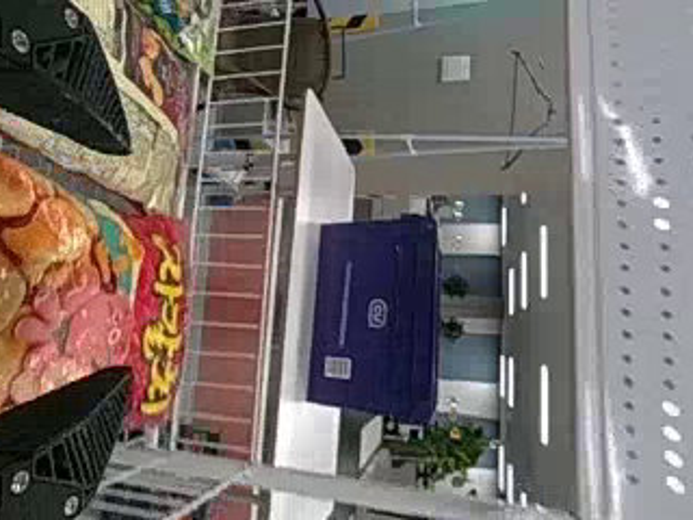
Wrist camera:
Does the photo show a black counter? No
